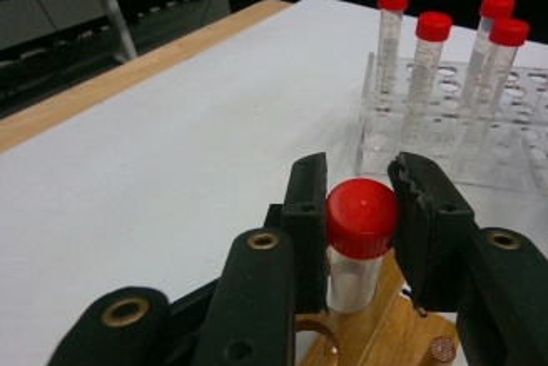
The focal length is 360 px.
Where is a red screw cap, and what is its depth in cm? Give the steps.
Pixel: (510, 29)
Endpoints: (509, 19), (509, 45)
Size in pixels = 45 - 19 = 26 px
Actual size ~ 1.6 cm
Depth = focal length * actual size / size in pixels = 360 * 1.6 / 26 = 22.2 cm
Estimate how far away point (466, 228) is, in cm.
6.4
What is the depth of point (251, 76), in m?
0.431
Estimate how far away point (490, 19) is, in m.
0.254
